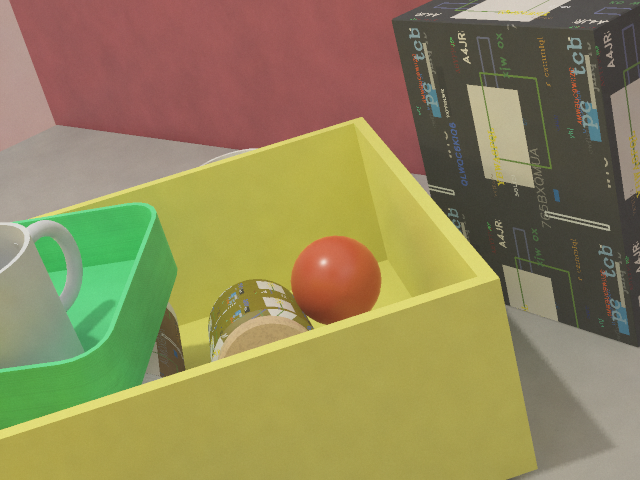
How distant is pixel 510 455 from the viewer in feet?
1.859

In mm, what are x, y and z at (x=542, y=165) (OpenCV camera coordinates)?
(136, -46, 646)

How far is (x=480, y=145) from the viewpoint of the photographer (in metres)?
0.682

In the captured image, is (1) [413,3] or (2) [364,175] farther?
(1) [413,3]

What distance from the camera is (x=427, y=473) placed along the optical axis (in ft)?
1.839

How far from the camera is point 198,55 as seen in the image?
1158 millimetres

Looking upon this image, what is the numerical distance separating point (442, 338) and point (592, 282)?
6.63 inches

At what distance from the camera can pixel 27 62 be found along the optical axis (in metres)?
3.019

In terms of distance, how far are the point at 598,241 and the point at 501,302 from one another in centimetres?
13.6

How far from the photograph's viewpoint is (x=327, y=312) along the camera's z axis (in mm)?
640

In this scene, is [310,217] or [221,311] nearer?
[221,311]

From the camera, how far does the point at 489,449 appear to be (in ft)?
1.846

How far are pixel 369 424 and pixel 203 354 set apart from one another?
256mm

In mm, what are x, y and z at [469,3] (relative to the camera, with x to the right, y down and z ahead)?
(96, -152, 680)

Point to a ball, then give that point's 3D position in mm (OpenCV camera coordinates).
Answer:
[335,279], at (9, 24, 633)

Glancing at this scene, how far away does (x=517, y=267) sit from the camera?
2.325ft

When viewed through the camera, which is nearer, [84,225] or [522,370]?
[522,370]

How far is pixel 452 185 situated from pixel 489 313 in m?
0.207
